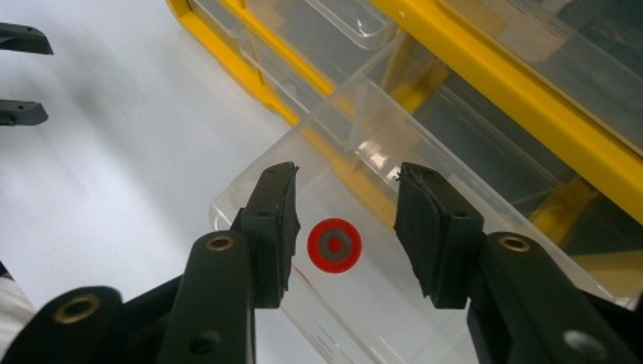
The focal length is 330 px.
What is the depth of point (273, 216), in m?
0.08
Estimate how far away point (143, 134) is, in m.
0.33
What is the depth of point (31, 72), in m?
0.34
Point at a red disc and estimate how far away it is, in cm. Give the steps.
Location: (334, 238)
Endpoints: (308, 245), (361, 245)
Size in pixels = 361 - 308 = 53 px
True size ≈ 2.8 cm
Distance from the camera = focal length * true size / size in pixels = 330 * 2.8 / 53 = 17.4 cm
